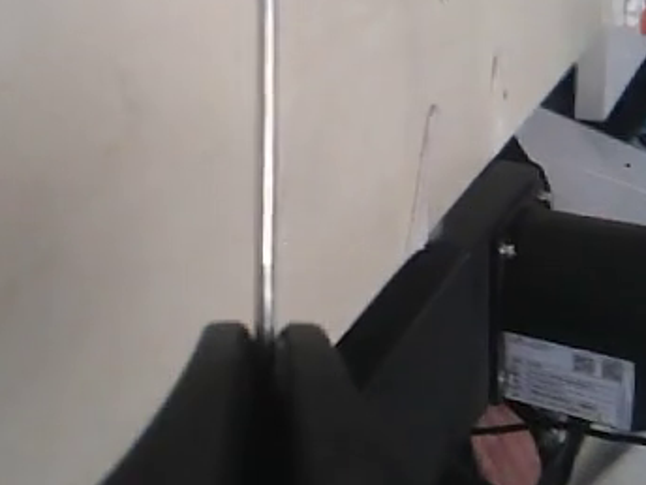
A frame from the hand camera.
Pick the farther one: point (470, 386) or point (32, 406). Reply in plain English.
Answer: Of the two, point (470, 386) and point (32, 406), the farther is point (470, 386).
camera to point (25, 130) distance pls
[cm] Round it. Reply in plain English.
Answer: The z-distance from the camera to point (25, 130) is 19 cm.
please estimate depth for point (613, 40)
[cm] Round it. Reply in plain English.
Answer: Point (613, 40) lies at roughly 82 cm from the camera.
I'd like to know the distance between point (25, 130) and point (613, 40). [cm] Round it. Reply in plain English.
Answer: The distance separating point (25, 130) and point (613, 40) is roughly 72 cm.
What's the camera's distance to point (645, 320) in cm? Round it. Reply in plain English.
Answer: Point (645, 320) has a depth from the camera of 43 cm.
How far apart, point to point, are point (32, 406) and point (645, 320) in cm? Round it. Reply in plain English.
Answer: Straight-line distance, point (32, 406) to point (645, 320): 31 cm.
